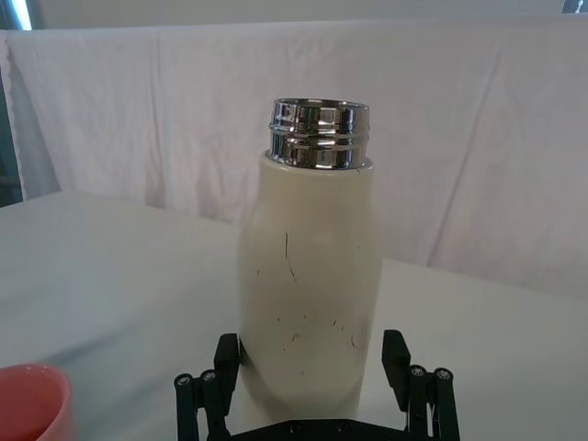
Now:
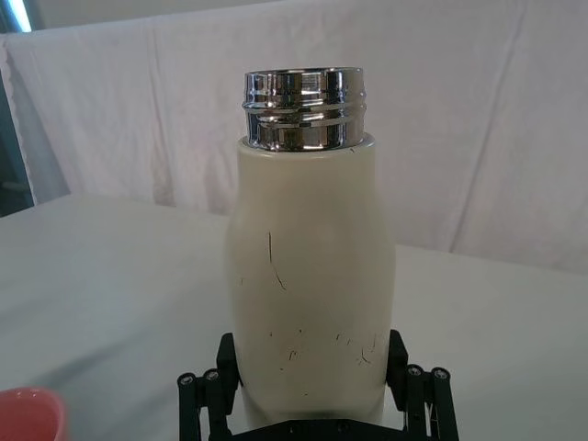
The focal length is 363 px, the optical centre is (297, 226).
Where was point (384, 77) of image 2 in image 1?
[374, 100]
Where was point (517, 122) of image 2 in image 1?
[492, 149]
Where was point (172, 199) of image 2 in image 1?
[163, 202]
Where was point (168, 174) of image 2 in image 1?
[161, 177]
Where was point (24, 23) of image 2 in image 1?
[25, 21]
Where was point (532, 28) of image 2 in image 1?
[507, 67]
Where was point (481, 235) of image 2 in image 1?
[457, 252]
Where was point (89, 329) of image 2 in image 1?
[81, 321]
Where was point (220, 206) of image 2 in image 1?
[211, 211]
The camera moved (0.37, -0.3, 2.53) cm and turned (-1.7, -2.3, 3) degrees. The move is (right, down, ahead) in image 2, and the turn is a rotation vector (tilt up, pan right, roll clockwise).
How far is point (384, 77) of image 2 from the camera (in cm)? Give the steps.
Match in image 1: (374, 100)
Lens distortion: small
Without the rotation = (374, 100) rotated by (1.7, 2.3, -3) degrees = (383, 82)
Shift in y = 82 - 77 = 5 px, too small to triangulate
Depth by eye ≈ 46.1 cm
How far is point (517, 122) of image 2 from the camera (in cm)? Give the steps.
Match in image 1: (492, 149)
Lens distortion: small
Without the rotation = (492, 149) rotated by (1.7, 2.3, -3) degrees = (508, 125)
Shift in x = 508 - 517 = -9 px, too small to triangulate
Depth by eye ≈ 41.6 cm
